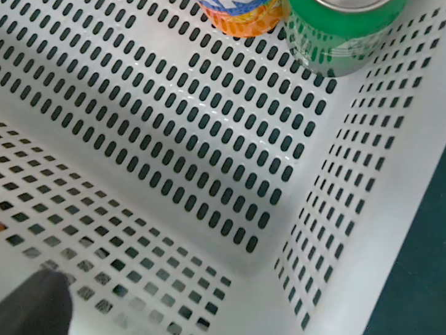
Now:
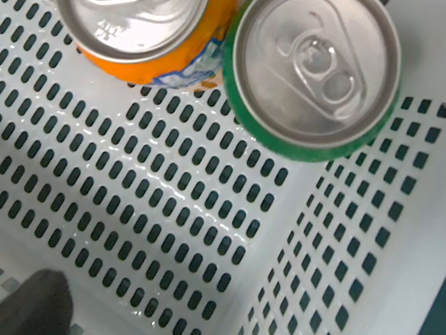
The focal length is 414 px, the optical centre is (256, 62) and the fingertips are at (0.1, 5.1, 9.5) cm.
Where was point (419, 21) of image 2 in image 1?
out of view
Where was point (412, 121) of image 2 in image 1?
[427, 26]
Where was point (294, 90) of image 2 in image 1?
out of view
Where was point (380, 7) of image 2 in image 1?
out of view
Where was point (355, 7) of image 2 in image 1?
out of view
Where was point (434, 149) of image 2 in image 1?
[443, 32]
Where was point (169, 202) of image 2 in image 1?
[226, 132]
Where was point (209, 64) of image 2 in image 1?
out of view
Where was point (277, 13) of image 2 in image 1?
out of view
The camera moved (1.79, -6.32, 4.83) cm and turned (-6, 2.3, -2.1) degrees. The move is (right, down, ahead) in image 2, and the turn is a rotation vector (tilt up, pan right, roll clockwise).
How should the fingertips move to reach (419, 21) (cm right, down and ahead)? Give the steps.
In image 1: out of view, so can't triangulate
Depth by eye ≈ 18.9 cm
Right of the camera = (x − centre x) × depth / focal length = (419 − 256) × 18.9 / 414 = 7.4 cm
Down from the camera = (y − centre y) × depth / focal length = (21 − 62) × 18.9 / 414 = -1.9 cm
From the fingertips = (right, down, depth) − fingertips = (7.4, -1.9, 18.9) − (0.1, 5.1, 9.5) = (7.3, -7.0, 9.4) cm
If I closed now, would that point be between the fingertips? no
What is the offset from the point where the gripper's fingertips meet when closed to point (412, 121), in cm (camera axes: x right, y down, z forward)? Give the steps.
In image 1: (427, 26)
Lens distortion: small
With the camera's turn undone = (427, 26) rotated by (6, -2.3, 2.1) degrees = (412, -11)
Parallax in y = -11 − 121 = -132 px
Pixels from centre = -11 − 62 = -73 px
Depth = (focal length × move down − pixels from centre × move ahead) / parallax = (414 × (-6.32) − (-73) × 4.83) / (-132) = (-2616.48 − (-352.59)) / (-132) = -2263.89 / (-132) = 17.2 cm
Right of the camera ≈ 6.5 cm
Down from the camera ≈ 2.3 cm
From the fingertips = (right, down, depth) − fingertips = (6.5, 2.3, 17.2) − (0.1, 5.1, 9.5) = (6.4, -2.8, 7.7) cm
If I closed now, would that point be between the fingertips? no
